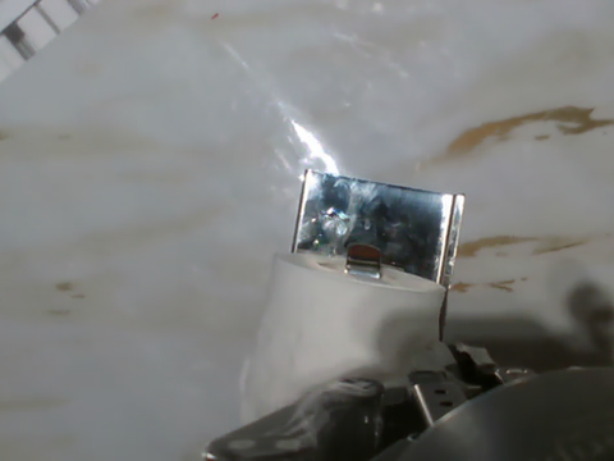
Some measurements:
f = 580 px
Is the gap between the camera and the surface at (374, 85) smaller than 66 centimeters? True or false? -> True.
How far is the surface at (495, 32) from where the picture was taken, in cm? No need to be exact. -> 36 centimeters.
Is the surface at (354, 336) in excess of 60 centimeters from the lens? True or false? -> False.
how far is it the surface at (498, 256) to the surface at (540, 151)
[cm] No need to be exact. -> 7 centimeters.
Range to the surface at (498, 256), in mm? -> 362 millimeters.
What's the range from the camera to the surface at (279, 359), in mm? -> 264 millimeters.
